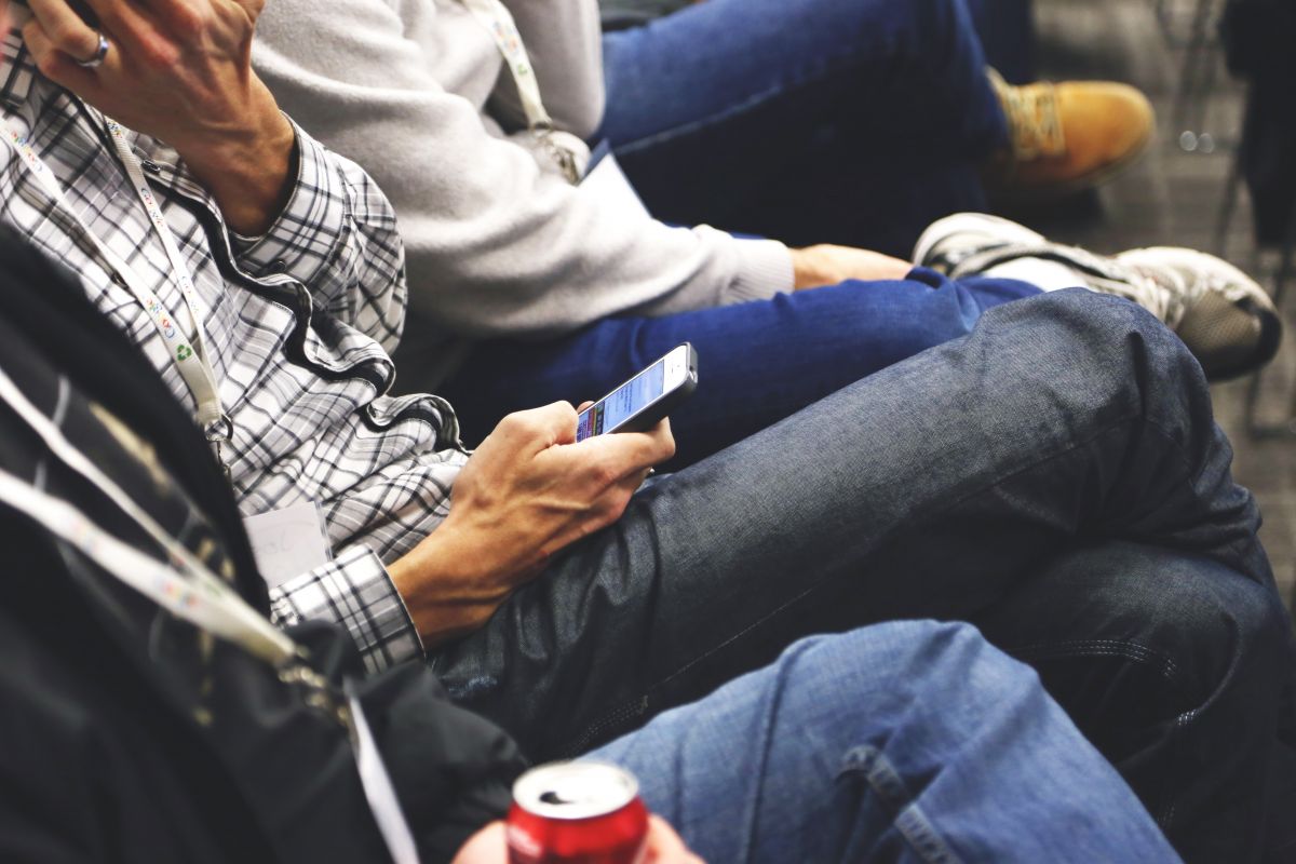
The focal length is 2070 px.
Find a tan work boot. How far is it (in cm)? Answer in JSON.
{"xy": [1067, 135], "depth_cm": 222.2}
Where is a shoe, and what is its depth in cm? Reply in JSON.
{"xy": [1129, 274], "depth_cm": 162.3}
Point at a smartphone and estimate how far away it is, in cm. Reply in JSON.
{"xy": [643, 396], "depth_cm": 128.9}
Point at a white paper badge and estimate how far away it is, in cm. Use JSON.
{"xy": [287, 541], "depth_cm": 125.0}
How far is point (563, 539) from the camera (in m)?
1.253
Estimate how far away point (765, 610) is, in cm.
122.3
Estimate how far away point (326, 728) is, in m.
0.965
